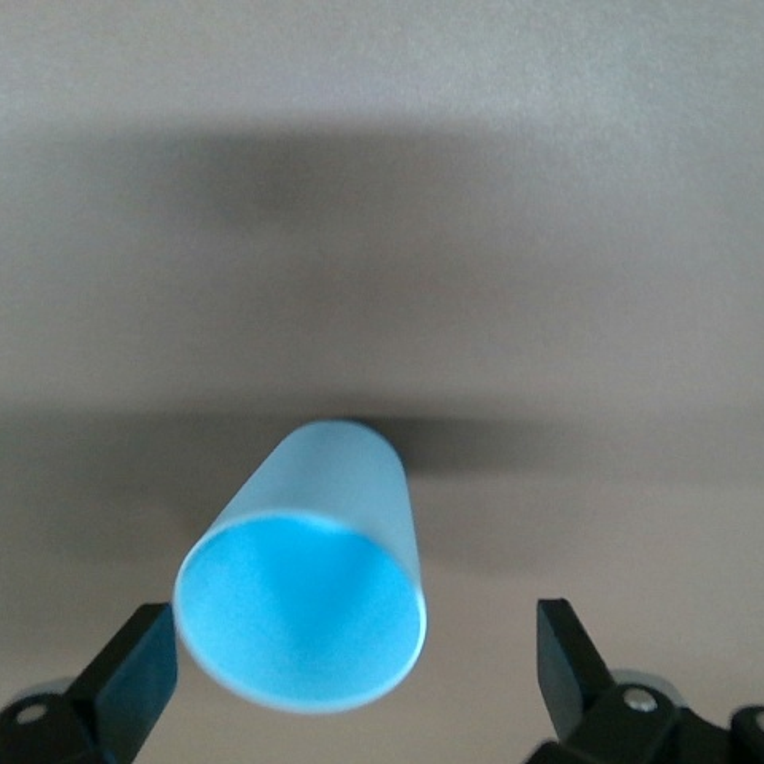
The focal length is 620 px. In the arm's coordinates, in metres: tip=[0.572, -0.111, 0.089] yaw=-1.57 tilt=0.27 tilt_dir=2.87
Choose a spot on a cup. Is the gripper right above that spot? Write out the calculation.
Cup: pixel (333, 495)
Where the gripper would land: (381, 478)
Offset right in the picture ≈ -0.010 m
Offset up in the picture ≈ 0.016 m, ignoring height (the point only appears below the landing spot because of the viewpoint)
Picture right, in the arm's axes = (cos(yaw), sin(yaw)) = (cos(-1.57), sin(-1.57)) = (0.001, -1.000)
Picture up, in the arm's axes = (-sin(yaw), cos(yaw)) = (1.000, 0.001)
Move = offset right × picture right + offset up × picture up = -0.010 × (0.001, -1.000) + 0.016 × (1.000, 0.001) = (0.016, 0.010) m
Target = tip + move = (0.572, -0.111) + (0.016, 0.010) = (0.588, -0.101) m
Length of the move = √(0.016² + 0.010²) = 0.019 m
Lined up (within 0.02 m)? 0.019 < 0.02, so yes
